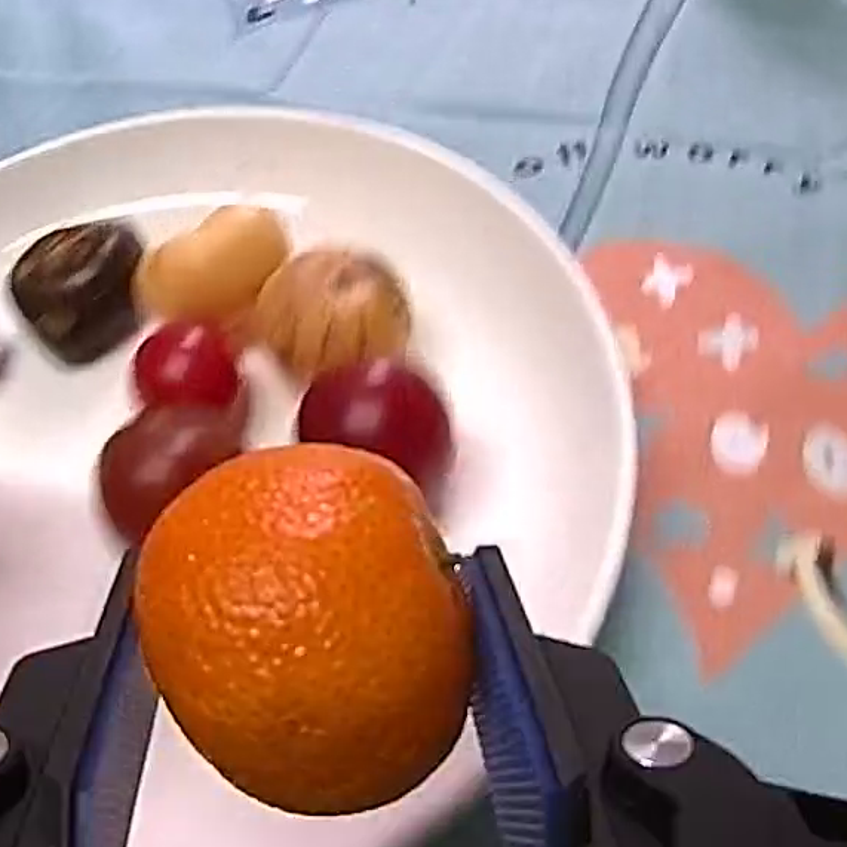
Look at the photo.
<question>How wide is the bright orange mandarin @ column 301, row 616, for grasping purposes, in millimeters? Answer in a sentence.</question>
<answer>The real width of the bright orange mandarin @ column 301, row 616 is roughly 36 mm.</answer>
